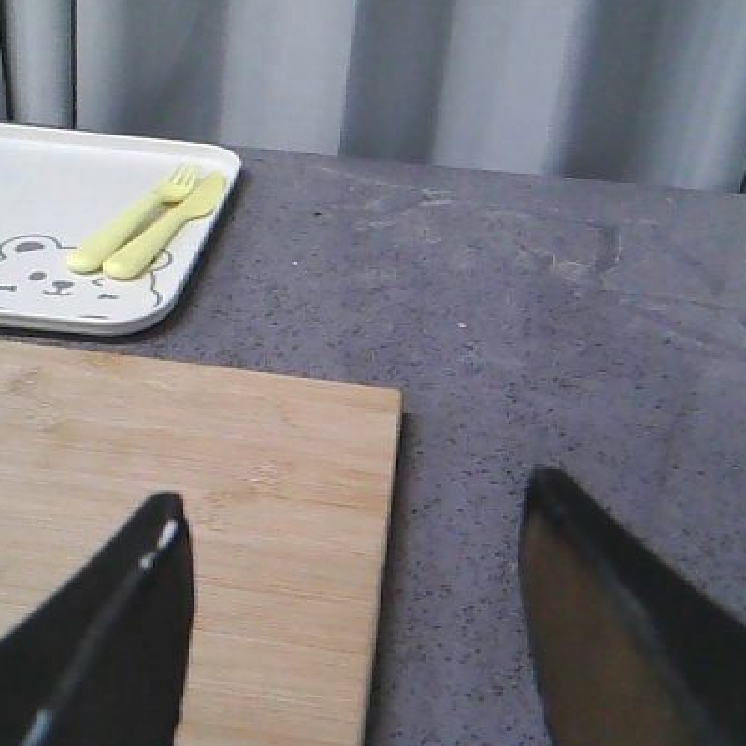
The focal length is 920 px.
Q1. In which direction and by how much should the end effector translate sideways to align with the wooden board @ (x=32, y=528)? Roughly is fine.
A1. Left: 12 centimetres

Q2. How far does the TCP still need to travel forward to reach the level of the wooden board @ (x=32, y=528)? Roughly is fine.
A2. 19 centimetres

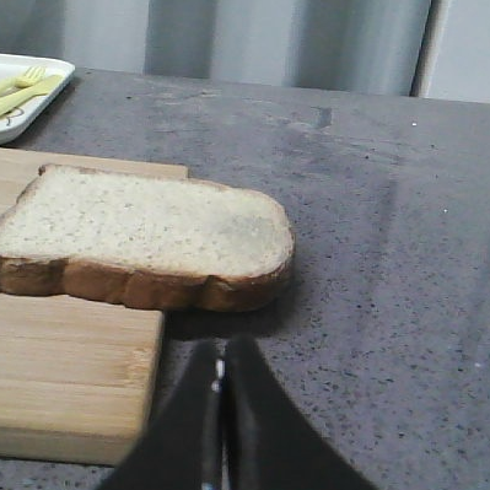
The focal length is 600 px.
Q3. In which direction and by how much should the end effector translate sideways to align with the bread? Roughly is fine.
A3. Left: 4 centimetres

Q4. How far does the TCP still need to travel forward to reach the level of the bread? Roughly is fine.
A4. 16 centimetres

